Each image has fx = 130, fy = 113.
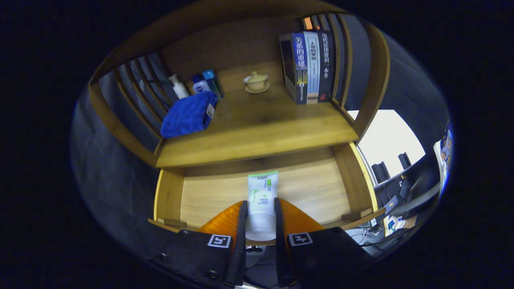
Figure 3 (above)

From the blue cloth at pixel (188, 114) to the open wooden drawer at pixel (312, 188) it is 43.1 cm.
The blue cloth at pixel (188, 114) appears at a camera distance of 33.2 cm.
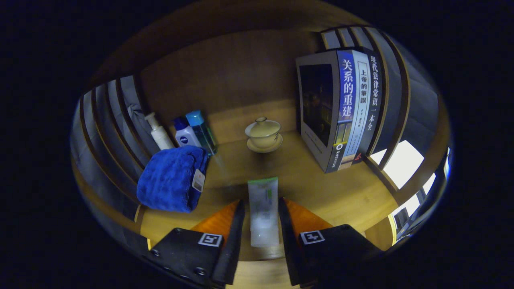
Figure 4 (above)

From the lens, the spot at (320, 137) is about 23.7 cm away.
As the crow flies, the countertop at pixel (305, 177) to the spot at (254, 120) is 23.2 cm.
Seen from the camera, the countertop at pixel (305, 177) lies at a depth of 24.6 cm.
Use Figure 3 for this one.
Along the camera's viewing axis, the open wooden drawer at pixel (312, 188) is 33.0 cm out.
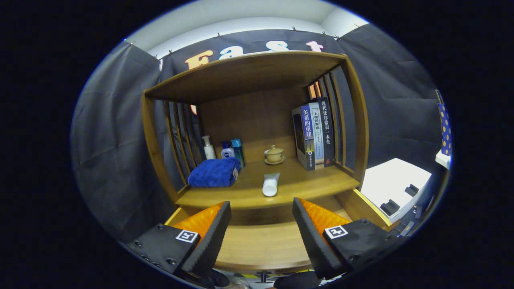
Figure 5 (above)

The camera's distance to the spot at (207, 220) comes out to 9.6 cm.
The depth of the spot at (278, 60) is 26.7 cm.
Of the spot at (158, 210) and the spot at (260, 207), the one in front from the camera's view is the spot at (260, 207).
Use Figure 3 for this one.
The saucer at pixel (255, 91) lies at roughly 41.7 cm from the camera.
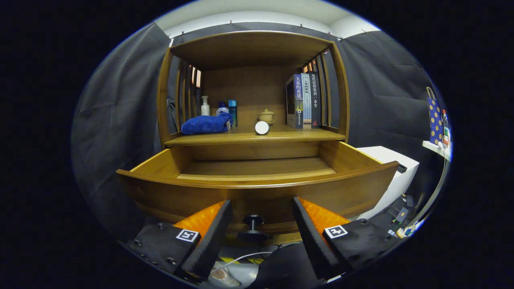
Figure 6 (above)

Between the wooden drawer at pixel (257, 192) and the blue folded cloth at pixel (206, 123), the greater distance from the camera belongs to the blue folded cloth.
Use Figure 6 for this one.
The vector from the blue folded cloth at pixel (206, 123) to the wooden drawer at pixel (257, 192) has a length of 37.2 cm.
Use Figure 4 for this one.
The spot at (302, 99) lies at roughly 27.7 cm from the camera.
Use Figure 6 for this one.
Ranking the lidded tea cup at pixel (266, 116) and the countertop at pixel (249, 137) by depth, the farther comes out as the lidded tea cup.
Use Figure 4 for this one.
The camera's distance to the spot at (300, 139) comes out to 35.9 cm.
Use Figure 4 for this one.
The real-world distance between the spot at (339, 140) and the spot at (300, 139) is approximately 17.5 cm.
